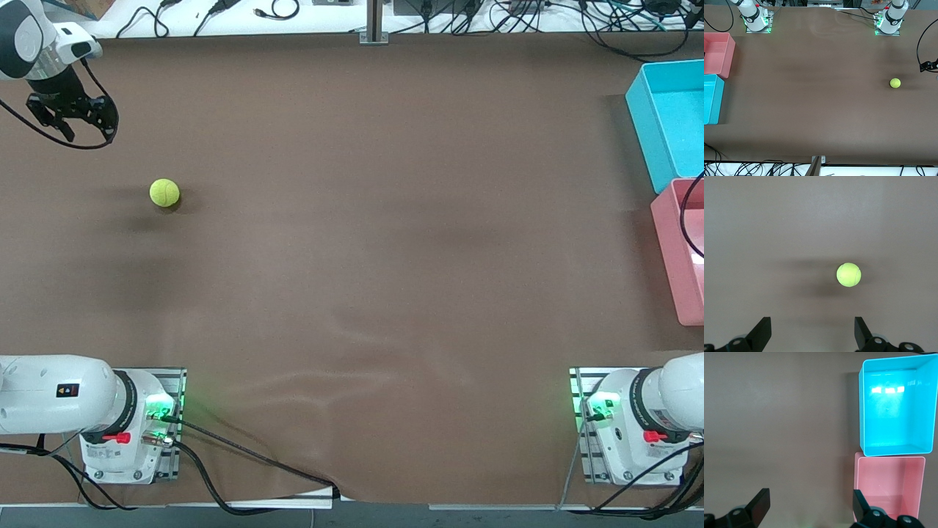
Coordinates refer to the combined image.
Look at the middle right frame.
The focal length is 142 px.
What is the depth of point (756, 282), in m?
0.45
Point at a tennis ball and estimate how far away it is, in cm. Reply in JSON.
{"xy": [848, 274], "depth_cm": 37.1}
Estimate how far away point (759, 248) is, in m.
0.42
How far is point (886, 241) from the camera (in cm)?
39.4
